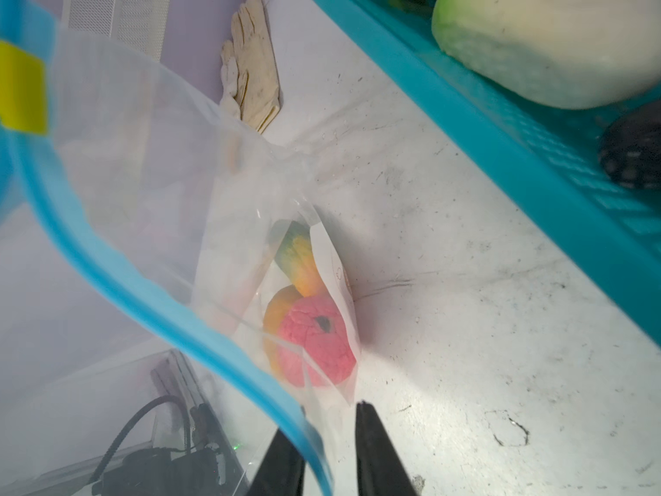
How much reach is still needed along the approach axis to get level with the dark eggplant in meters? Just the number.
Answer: 0.063
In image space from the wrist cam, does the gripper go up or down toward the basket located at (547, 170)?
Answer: up
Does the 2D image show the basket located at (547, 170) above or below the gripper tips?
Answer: above
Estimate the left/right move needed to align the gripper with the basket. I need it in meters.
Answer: right 0.071
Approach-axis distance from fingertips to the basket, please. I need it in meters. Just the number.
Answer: 0.031
